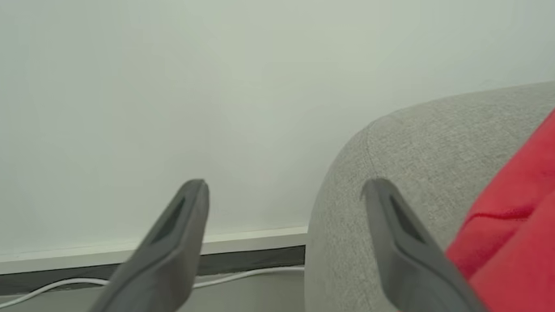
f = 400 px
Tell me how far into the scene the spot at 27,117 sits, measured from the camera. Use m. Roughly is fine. 0.40
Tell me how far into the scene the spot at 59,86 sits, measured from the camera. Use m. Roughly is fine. 0.39
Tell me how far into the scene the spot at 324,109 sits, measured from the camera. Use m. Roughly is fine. 0.43
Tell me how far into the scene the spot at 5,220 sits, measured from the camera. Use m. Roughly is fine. 0.47
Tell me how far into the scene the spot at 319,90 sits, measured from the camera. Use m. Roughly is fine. 0.41
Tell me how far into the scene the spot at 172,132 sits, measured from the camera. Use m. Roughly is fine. 0.43
